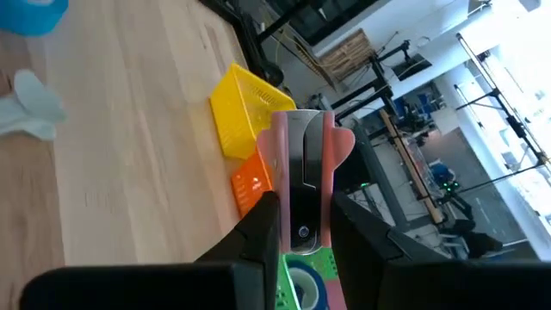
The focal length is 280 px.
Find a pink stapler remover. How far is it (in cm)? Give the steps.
Location: (305, 146)
Endpoints: (306, 110), (306, 254)
Apparent size = 254 − 110 = 144 px
Actual size ≈ 5.4 cm
Depth = focal length × actual size / apparent size = 280 × 5.4 / 144 = 10.5 cm
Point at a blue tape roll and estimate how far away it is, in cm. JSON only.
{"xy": [29, 17], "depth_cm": 19.7}
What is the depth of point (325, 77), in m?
3.892
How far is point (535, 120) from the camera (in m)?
3.192
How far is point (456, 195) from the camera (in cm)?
276.5
